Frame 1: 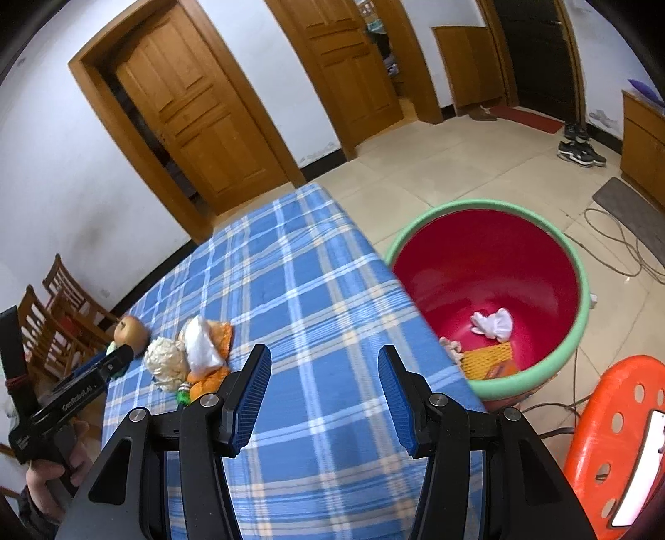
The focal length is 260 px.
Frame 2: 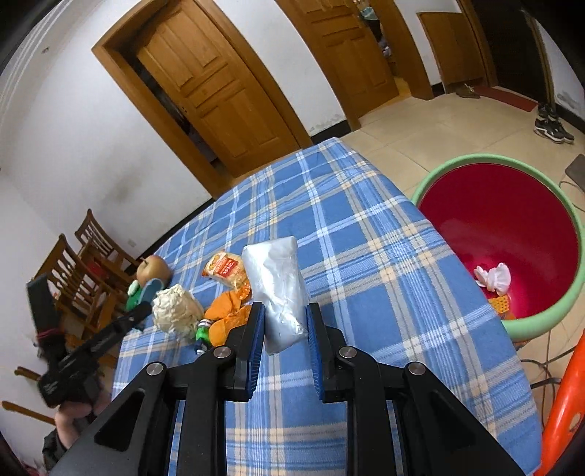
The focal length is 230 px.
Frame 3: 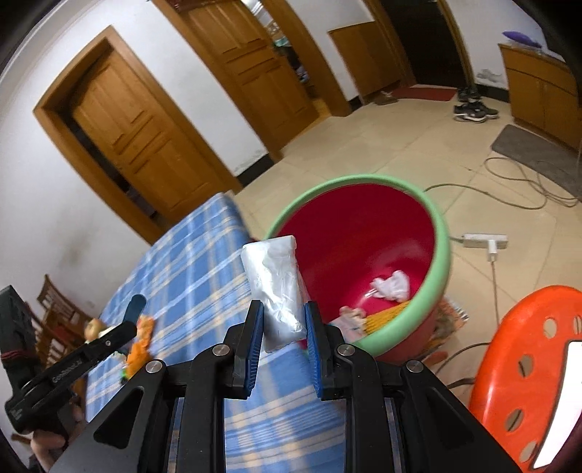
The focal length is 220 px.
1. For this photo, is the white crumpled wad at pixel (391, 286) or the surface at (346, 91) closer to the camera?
The white crumpled wad at pixel (391, 286) is nearer.
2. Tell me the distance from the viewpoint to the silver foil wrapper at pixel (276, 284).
0.124 metres.
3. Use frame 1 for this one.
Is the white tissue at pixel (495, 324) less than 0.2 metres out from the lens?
no
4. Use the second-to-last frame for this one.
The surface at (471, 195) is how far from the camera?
The depth is 0.245 metres.
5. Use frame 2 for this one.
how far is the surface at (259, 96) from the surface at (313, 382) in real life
Estimated: 2.009 metres.
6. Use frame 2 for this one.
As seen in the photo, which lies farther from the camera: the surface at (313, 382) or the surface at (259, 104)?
The surface at (259, 104), by depth.
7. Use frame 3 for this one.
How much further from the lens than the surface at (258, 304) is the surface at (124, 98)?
About 1.137 metres.
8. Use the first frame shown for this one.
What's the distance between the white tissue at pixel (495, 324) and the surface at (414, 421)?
About 0.408 metres.
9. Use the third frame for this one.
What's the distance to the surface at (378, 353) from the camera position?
Depth: 0.148 metres.
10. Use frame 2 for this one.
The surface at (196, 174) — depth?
I'd say 1.758 metres.
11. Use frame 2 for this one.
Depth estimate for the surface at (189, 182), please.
Maybe 1.784 metres.
